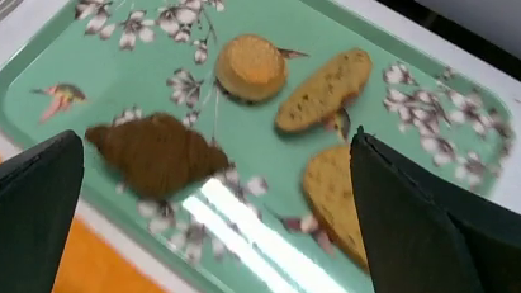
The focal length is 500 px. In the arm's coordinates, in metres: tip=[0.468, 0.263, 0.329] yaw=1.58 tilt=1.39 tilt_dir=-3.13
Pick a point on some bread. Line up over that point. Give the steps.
Bread: at (340, 80)
Going straight down, the gripper lands at: (227, 282)
Error right in the image ~ 0.102 m
Error up in the image ~ 0.170 m
Image right, in the arm's axes = (cos(yaw), sin(yaw)) = (cos(1.58), sin(1.58)) = (-0.009, 1.000)
Image up, in the arm's axes = (-sin(yaw), cos(yaw)) = (-1.000, -0.009)
Move = error right * image right + error up * image up = 0.102 * (-0.009, 1.000) + 0.170 * (-1.000, -0.009) = (-0.171, 0.100) m
New position = tip + move = (0.468, 0.263) + (-0.171, 0.100) = (0.297, 0.363) m
Length of the move = sqrt((-0.171)**2 + 0.100**2) = 0.198 m
Lined up before the move (within 0.02 m)? 0.198 >= 0.02, so no
